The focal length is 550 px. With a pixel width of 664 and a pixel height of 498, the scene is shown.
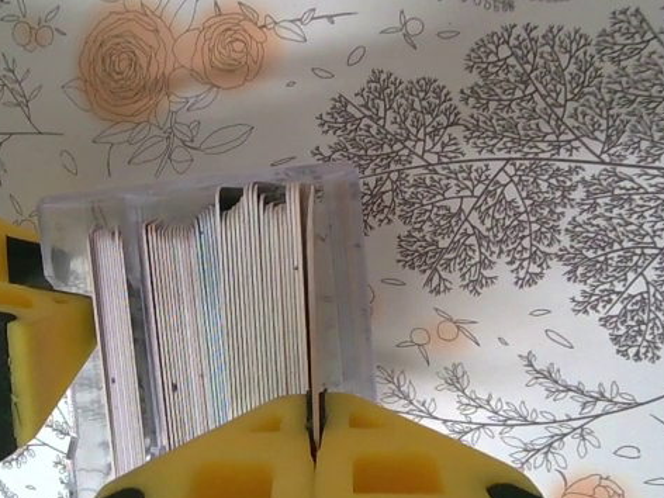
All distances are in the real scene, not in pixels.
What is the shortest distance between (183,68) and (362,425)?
0.15 meters

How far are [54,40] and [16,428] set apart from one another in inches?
5.65

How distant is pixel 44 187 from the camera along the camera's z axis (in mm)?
208

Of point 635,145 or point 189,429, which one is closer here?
point 189,429

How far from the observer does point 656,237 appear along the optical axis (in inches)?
6.44

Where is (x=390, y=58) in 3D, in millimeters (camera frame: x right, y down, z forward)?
(19, -61, 174)

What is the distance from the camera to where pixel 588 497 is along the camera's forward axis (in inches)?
6.98

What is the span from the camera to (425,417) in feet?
0.61

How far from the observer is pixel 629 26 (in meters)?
0.16

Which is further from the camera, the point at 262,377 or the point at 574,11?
the point at 574,11

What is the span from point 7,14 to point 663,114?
23.4 centimetres

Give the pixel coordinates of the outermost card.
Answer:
(310, 298)

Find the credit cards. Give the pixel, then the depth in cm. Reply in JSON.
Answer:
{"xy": [204, 313], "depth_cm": 13.4}

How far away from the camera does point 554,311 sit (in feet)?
0.57

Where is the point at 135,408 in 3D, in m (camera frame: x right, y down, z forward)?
(-0.052, 0.042, 0.147)

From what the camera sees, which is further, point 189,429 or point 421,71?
point 421,71

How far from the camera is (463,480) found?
0.07m

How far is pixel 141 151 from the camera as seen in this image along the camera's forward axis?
0.20m

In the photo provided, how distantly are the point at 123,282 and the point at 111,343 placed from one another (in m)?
0.02
